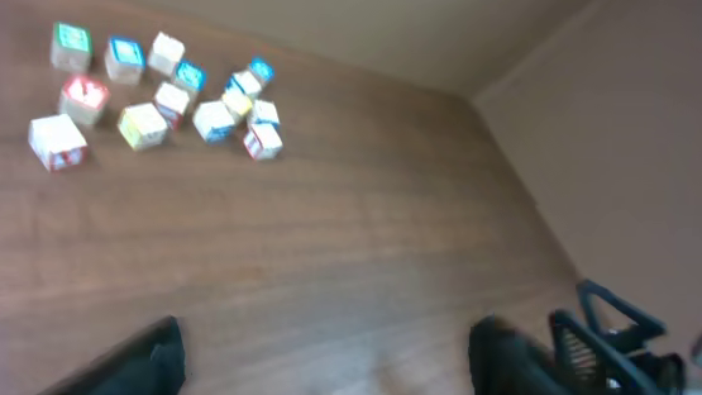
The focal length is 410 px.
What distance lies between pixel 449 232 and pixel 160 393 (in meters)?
0.614

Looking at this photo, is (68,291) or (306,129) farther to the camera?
(306,129)

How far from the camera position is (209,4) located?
549 millimetres

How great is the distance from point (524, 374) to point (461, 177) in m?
0.739

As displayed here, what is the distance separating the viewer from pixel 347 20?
2.199 feet

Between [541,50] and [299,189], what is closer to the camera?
[299,189]

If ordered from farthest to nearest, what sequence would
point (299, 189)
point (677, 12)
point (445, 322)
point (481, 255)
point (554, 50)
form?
point (554, 50)
point (677, 12)
point (481, 255)
point (445, 322)
point (299, 189)

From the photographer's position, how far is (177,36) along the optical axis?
0.525m

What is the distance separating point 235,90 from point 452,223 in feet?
1.329

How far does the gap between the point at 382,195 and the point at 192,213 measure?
0.961 ft

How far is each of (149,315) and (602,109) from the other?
905 mm

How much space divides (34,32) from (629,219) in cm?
99.4

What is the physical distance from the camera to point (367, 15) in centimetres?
67.9

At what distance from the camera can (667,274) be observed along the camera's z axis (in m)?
0.788

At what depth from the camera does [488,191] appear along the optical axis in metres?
0.843

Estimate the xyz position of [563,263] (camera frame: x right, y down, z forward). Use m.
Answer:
(0.444, 0.139, 0.876)

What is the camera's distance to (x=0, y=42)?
37.2 cm

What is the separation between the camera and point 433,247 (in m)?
0.623

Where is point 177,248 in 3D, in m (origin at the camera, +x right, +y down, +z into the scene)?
(-0.161, 0.047, 0.374)

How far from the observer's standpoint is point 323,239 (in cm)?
49.3

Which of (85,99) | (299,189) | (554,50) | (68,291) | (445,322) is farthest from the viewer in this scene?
(554,50)

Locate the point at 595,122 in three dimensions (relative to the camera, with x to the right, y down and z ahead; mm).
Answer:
(506, -156, 865)

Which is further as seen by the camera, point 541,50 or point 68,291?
point 541,50
